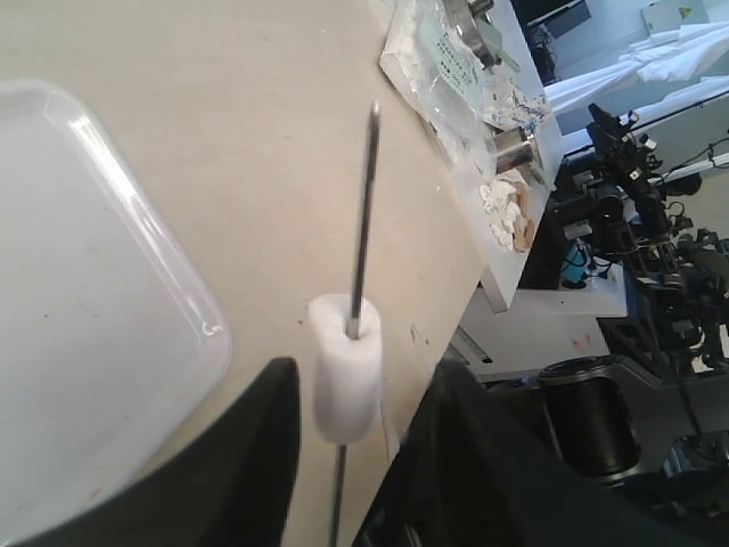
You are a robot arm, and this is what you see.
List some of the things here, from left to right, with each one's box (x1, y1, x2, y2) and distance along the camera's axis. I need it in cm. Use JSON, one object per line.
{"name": "white plastic tray", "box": [0, 81, 231, 545], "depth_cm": 29.3}
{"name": "clear plastic bag", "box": [380, 0, 497, 181], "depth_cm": 79.7}
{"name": "crumpled paper", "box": [480, 170, 529, 251], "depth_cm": 97.8}
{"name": "crumpled paper", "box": [483, 73, 551, 131], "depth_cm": 109.4}
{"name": "metal cup", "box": [494, 126, 538, 174], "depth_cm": 101.9}

